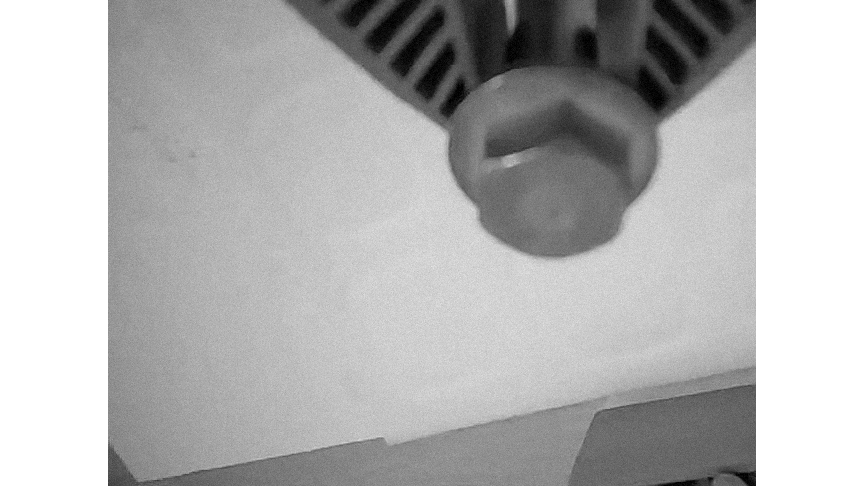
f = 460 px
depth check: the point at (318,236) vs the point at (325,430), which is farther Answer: The point at (318,236)
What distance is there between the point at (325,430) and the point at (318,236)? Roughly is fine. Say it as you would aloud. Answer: Eleven centimetres
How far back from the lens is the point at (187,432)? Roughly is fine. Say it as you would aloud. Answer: Twenty-two centimetres
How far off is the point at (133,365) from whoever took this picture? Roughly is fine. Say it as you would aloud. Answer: Twenty-two centimetres
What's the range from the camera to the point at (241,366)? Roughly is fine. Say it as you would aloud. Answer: Twenty-four centimetres
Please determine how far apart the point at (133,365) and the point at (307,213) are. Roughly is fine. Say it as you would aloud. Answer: Twelve centimetres
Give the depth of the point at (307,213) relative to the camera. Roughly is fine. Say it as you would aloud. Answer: Twenty-eight centimetres
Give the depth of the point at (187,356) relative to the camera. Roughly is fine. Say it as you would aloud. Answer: Twenty-three centimetres
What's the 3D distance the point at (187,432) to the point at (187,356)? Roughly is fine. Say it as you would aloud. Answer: Four centimetres
